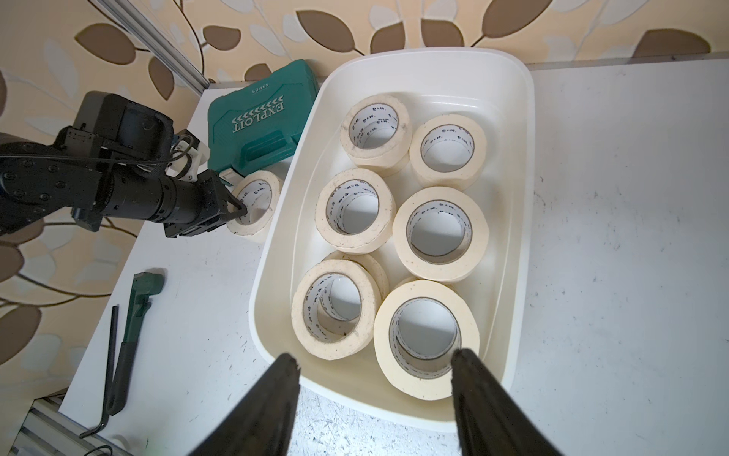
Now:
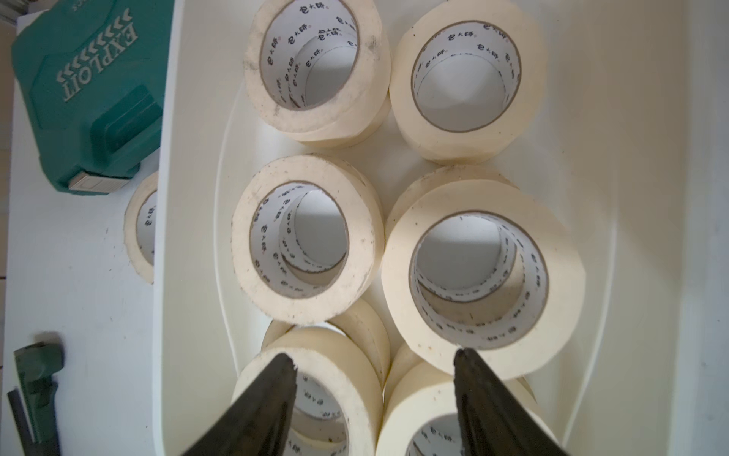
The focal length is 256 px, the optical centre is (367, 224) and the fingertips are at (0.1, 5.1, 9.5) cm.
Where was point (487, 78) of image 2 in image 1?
[461, 153]
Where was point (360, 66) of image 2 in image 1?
[397, 134]
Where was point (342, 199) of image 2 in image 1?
[379, 190]
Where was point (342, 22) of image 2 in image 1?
[390, 116]
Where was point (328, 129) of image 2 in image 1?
[376, 159]
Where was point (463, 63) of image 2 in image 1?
[449, 145]
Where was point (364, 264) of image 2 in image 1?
[384, 220]
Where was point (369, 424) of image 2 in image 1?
[373, 303]
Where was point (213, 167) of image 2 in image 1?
[310, 171]
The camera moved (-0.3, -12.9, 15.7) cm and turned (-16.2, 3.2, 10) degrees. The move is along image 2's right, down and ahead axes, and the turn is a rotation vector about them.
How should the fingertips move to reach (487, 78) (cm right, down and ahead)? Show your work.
In image 1: (461, 153)
Lens distortion: small
Without the rotation = (461, 153) rotated by (16.2, -3.2, -10) degrees = (435, 52)
Parallax in x = 435 − 487 = -52 px
Pixels from centre = 435 − 367 = 68 px
Depth = (focal length × move right − pixels from centre × move ahead) / parallax = (256 × (-0.3) − 68 × 15.7) / (-52) = (-76.8 − 1067.6) / (-52) = -1144.4 / (-52) = 22.0 cm
Right of the camera ≈ 10.4 cm
Down from the camera ≈ -11.6 cm
From the fingertips = (right, down, depth) − fingertips = (10.4, -11.6, 22.0) − (0.1, 5.1, 9.5) = (10.3, -16.7, 12.5) cm
Between the fingers? no
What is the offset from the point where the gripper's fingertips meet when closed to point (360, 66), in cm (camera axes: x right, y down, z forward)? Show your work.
In image 1: (397, 134)
Lens distortion: small, but non-square pixels can throw off triangulation
Estimated depth ≈ 18.1 cm
Right of the camera ≈ -0.5 cm
Down from the camera ≈ -10.4 cm
From the fingertips = (right, down, depth) − fingertips = (-0.5, -10.4, 18.1) − (0.1, 5.1, 9.5) = (-0.6, -15.5, 8.6) cm
Between the fingers? no
